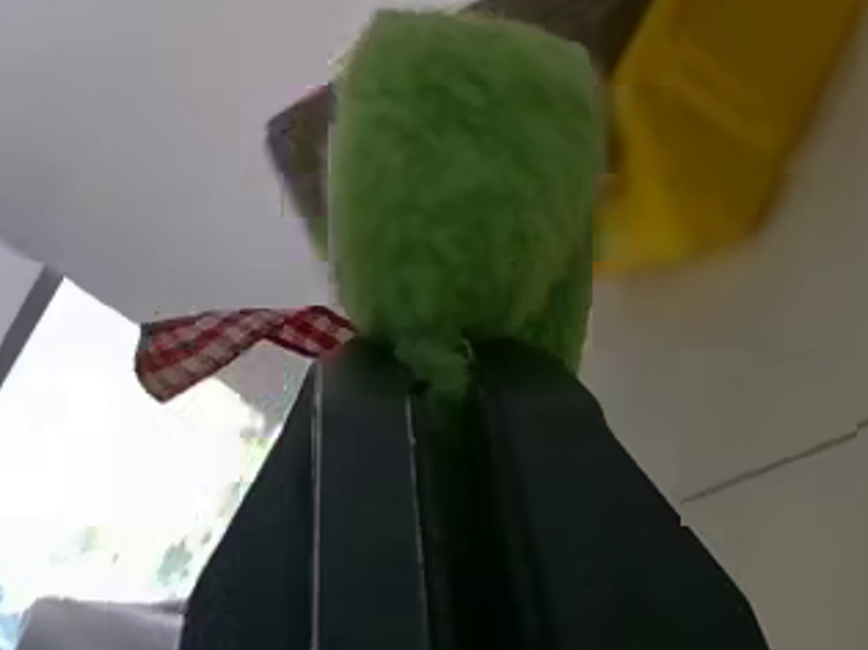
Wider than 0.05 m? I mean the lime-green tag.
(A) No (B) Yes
A
